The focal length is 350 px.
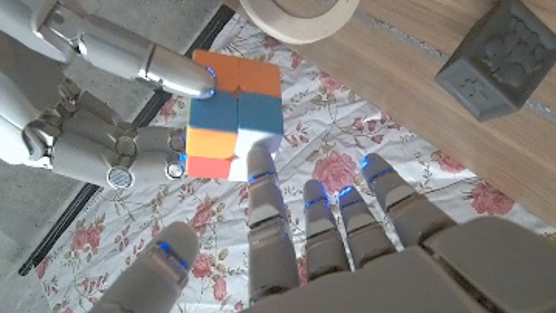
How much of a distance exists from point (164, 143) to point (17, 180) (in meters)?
0.88

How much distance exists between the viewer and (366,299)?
0.06 meters

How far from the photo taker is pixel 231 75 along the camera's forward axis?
0.659ft

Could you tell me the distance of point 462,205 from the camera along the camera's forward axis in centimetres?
53.4

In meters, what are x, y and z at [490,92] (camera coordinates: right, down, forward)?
(0.154, -0.042, 0.241)

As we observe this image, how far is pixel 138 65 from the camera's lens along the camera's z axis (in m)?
0.17

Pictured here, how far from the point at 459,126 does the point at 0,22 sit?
18.05 inches

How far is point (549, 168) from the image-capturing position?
35.7cm

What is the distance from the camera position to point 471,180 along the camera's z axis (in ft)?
1.78

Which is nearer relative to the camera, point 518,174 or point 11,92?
point 11,92

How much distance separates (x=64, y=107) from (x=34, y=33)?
9.0 centimetres

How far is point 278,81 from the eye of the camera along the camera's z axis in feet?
0.68

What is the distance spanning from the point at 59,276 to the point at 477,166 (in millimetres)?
1006

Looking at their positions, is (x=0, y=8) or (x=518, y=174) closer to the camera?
(x=0, y=8)

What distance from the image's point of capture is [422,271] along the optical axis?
2.56 inches

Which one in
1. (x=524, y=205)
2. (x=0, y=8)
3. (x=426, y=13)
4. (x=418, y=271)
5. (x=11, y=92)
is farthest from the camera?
(x=524, y=205)

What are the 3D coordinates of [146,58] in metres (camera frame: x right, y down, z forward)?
(-0.061, -0.042, 0.176)

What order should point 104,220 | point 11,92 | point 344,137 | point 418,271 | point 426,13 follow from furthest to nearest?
point 104,220, point 344,137, point 426,13, point 11,92, point 418,271

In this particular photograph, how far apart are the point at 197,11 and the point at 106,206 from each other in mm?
535

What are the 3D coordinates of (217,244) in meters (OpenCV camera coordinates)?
(-0.120, 0.167, 0.714)

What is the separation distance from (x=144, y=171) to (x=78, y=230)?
2.902ft

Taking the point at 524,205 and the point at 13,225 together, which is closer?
the point at 524,205

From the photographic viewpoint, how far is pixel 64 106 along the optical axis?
245mm
